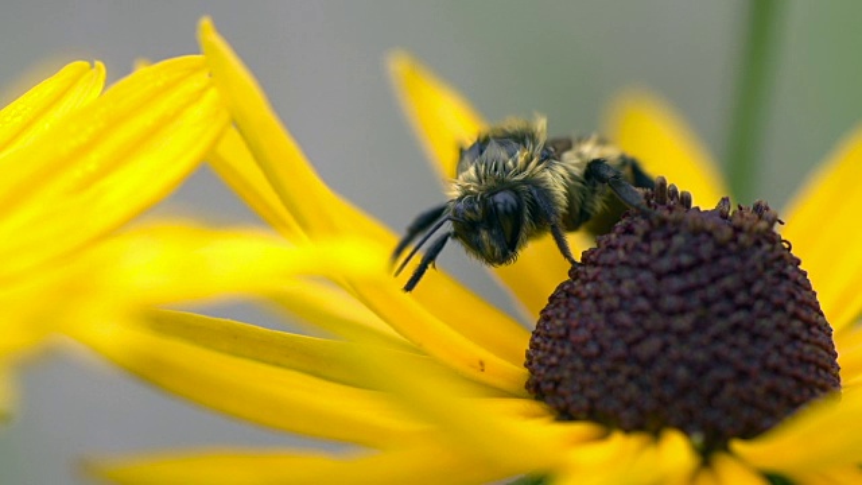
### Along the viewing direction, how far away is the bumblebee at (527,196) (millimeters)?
118 mm.

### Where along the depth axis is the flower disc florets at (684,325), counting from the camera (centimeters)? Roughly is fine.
11 cm.

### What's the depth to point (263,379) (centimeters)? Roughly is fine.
10 cm.

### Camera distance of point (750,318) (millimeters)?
110 mm.

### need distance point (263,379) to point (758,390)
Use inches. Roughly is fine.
1 in.

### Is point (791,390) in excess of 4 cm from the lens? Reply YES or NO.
YES.

